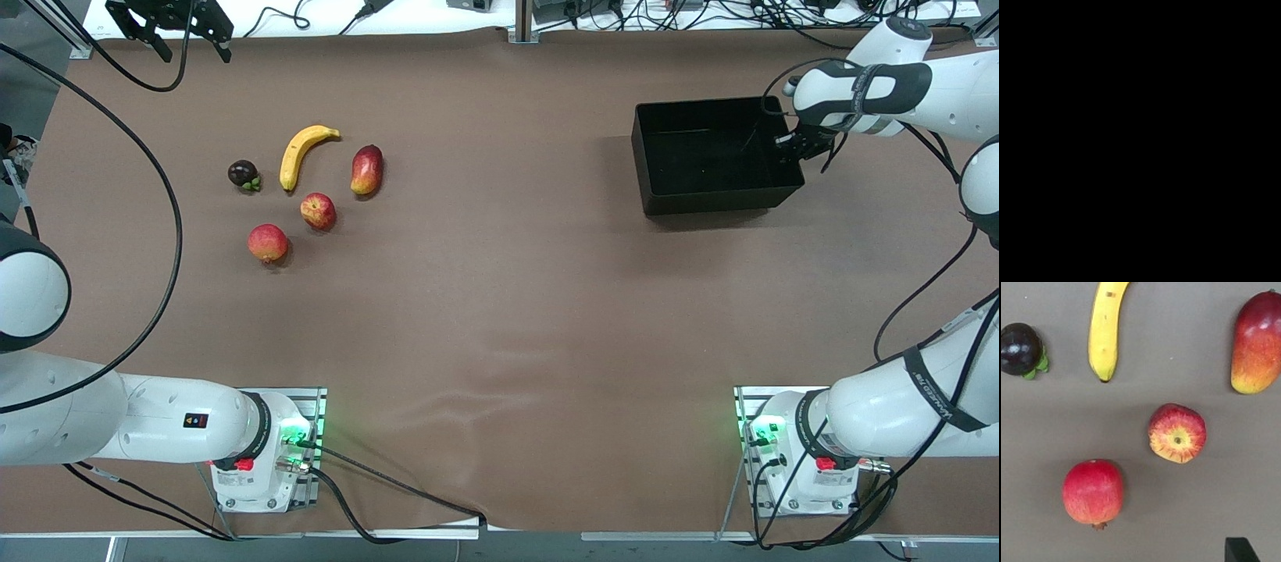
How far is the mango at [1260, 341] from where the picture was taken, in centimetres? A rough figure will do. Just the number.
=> 49
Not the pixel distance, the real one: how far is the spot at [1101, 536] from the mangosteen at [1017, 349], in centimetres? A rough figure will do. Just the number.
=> 28
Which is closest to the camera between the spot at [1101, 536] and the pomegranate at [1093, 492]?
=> pomegranate at [1093, 492]
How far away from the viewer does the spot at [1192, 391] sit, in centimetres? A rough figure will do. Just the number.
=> 56
